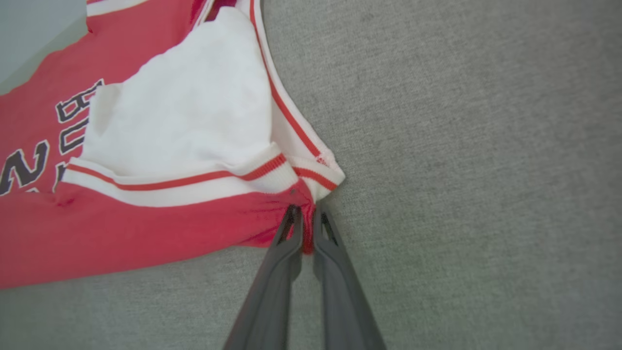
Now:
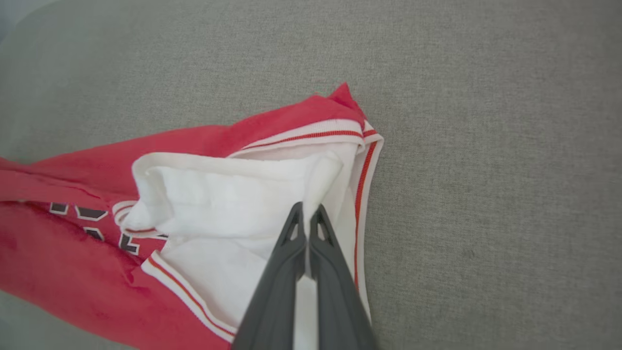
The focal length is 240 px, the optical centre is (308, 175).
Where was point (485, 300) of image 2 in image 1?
[400, 46]
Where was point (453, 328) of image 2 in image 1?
[377, 86]
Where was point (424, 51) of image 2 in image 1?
out of view
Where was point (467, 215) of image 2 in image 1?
out of view
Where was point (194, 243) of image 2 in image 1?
[107, 135]
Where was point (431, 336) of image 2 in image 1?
[357, 103]
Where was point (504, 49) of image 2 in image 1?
out of view
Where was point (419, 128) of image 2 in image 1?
out of view
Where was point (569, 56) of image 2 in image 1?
out of view
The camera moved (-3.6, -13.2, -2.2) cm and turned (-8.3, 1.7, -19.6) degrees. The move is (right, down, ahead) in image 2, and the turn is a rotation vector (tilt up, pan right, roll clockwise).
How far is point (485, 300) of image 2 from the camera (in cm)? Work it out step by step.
Same point in image 1: (400, 46)
Lens distortion: small
With the camera's turn undone = (400, 46) rotated by (8.3, -1.7, 19.6) degrees = (446, 42)
Parallax in y = 42 − 300 = -258 px
Pixels from centre = 42 − 175 = -133 px
Depth = (focal length × move down − pixels from centre × move ahead) / parallax = (240 × (-13.2) − (-133) × (-2.2)) / (-258) = (-3168 − 292.6) / (-258) = -3460.6 / (-258) = 13.4 cm
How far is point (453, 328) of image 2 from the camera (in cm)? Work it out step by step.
Same point in image 1: (377, 86)
Lens distortion: small
With the camera's turn undone = (377, 86) rotated by (8.3, -1.7, 19.6) degrees = (406, 75)
Parallax in y = 75 − 328 = -253 px
Pixels from centre = 75 − 175 = -100 px
Depth = (focal length × move down − pixels from centre × move ahead) / parallax = (240 × (-13.2) − (-100) × (-2.2)) / (-253) = (-3168 − 220) / (-253) = -3388 / (-253) = 13.4 cm
